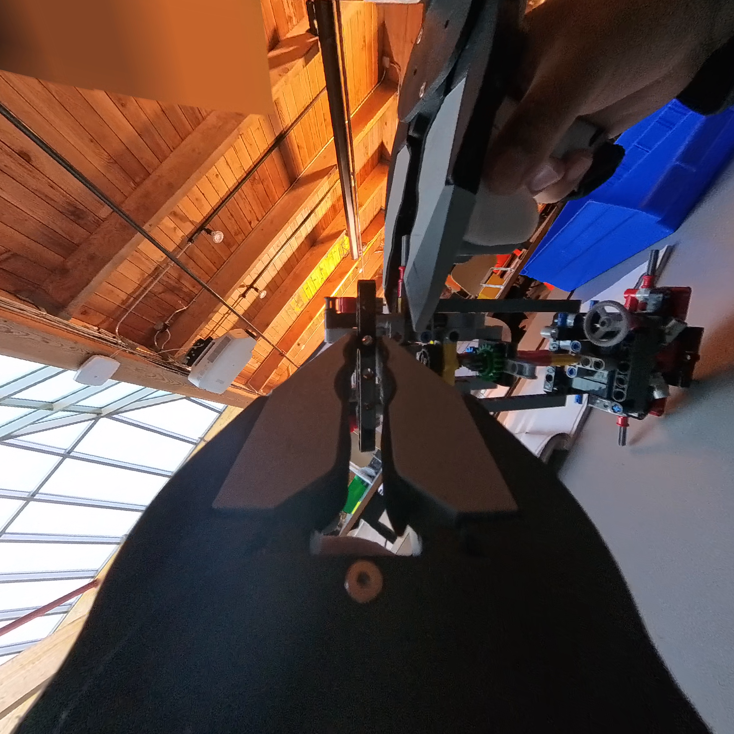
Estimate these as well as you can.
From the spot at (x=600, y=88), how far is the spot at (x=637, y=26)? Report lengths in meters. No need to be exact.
0.02 meters
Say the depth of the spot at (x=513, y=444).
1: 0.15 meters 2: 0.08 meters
2: 0.08 meters
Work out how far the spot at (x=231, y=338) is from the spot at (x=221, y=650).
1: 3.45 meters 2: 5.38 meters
1: 3.45 meters
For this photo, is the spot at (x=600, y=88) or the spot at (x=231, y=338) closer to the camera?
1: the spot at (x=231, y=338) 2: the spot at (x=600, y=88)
2: the spot at (x=600, y=88)
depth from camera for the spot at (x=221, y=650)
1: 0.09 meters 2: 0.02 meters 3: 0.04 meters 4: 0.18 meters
3: 0.04 meters
